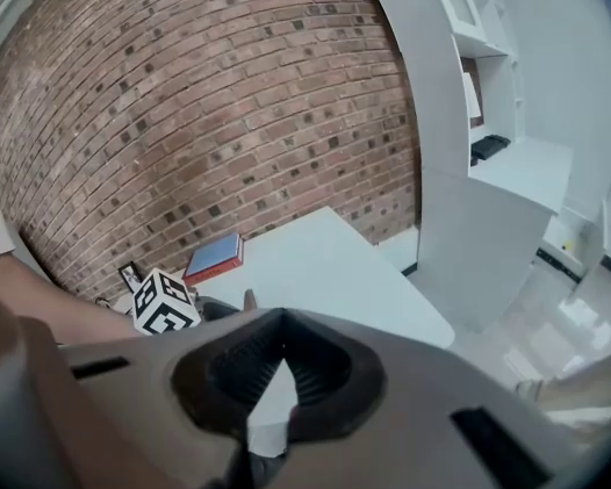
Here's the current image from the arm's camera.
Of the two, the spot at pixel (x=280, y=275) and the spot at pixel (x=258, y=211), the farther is the spot at pixel (x=258, y=211).
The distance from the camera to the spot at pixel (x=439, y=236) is 817 millimetres.
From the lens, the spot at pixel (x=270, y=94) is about 460 millimetres away.
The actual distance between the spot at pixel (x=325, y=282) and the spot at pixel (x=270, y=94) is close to 618 millimetres.
